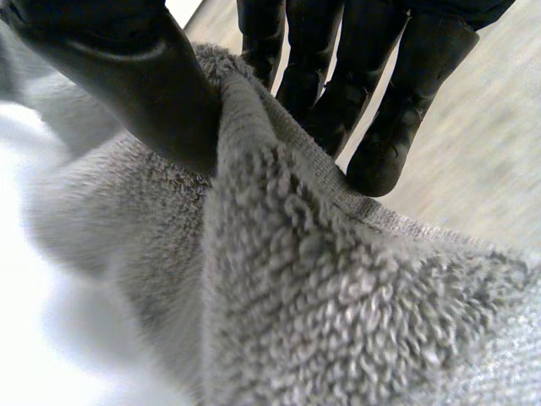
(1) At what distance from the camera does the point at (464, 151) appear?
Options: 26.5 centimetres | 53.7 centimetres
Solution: 53.7 centimetres
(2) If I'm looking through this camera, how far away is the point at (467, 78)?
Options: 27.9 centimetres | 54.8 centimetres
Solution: 54.8 centimetres
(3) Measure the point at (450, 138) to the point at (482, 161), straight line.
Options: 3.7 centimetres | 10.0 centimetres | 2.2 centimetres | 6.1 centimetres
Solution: 6.1 centimetres
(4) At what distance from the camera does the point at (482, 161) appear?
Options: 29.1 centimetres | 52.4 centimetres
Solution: 52.4 centimetres
